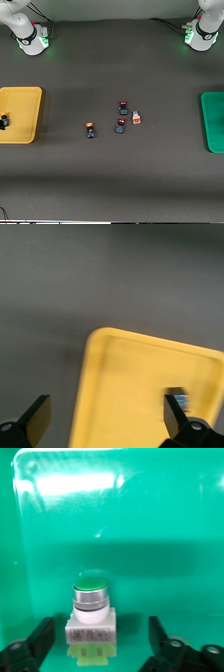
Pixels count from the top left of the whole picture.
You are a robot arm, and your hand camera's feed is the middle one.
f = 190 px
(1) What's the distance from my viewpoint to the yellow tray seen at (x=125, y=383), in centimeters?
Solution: 39.8
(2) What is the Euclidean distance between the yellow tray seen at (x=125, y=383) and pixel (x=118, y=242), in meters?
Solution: 0.269
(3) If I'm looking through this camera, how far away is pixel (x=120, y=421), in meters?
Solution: 0.422
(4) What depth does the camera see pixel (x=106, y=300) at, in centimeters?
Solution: 36.2
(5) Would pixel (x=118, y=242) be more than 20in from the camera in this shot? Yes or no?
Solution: No
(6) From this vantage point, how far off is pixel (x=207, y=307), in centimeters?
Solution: 34.8
